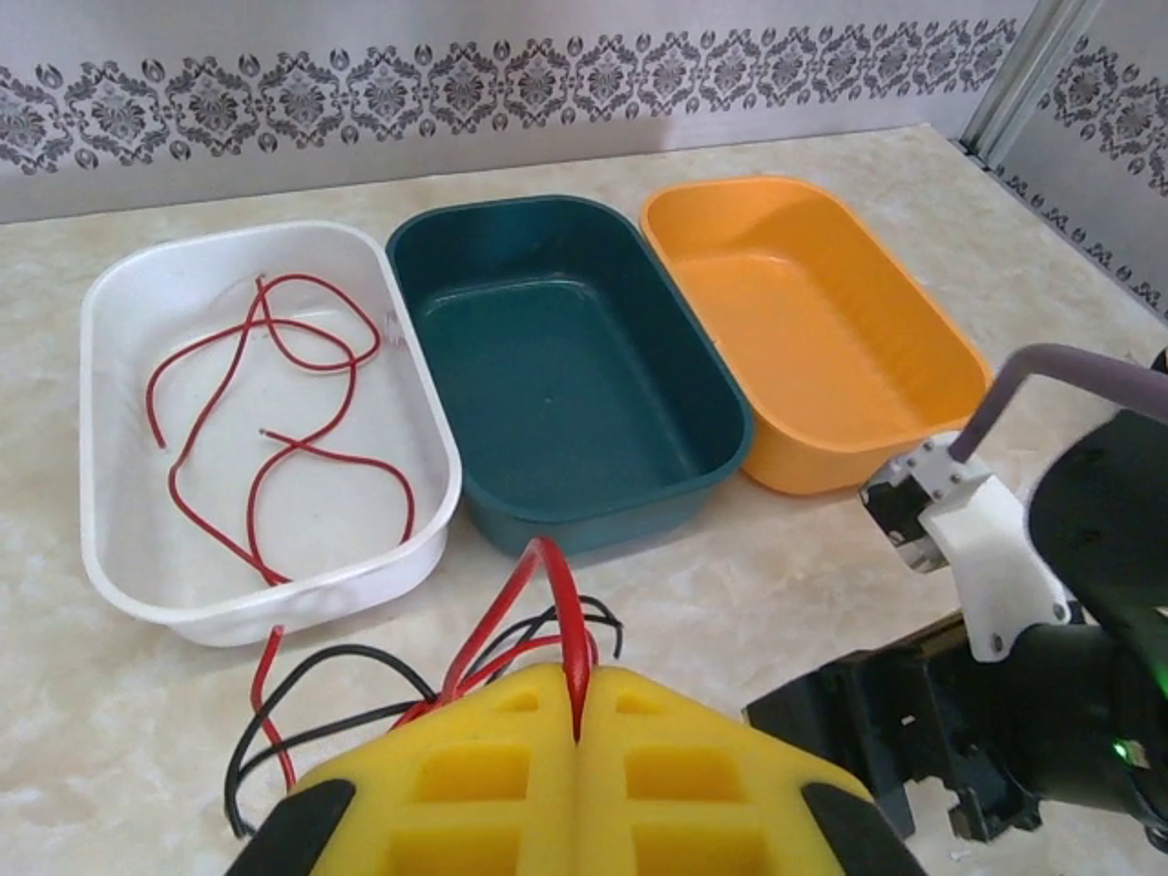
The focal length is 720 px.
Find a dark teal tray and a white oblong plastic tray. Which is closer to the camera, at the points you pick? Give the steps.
Dark teal tray: at (597, 411), depth: about 45.6 cm
White oblong plastic tray: at (331, 519), depth: about 38.7 cm
Depths: 38.7 < 45.6
Closer: white oblong plastic tray
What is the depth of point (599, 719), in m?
0.08
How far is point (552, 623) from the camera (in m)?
0.37
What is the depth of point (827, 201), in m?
0.52
